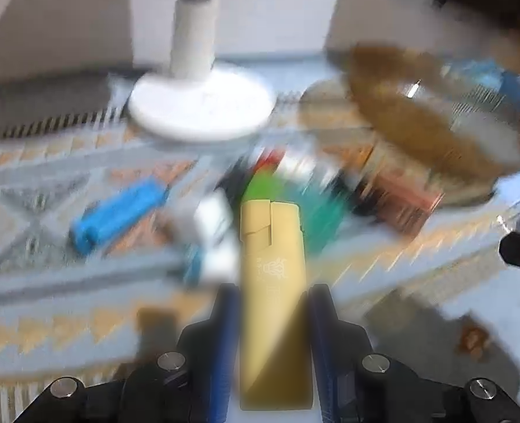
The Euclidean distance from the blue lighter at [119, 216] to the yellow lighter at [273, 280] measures 16.2 centimetres.
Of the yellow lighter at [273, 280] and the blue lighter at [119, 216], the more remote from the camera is the blue lighter.
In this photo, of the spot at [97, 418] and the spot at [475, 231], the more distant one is the spot at [475, 231].
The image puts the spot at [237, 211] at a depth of 25.5 centimetres.
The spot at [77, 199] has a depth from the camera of 26.2 centimetres.
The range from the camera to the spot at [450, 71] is 44.3 centimetres.
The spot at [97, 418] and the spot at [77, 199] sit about 23.7 centimetres from each other.
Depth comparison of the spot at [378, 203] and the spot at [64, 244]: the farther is the spot at [378, 203].
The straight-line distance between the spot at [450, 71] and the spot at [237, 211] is 40.4 centimetres.
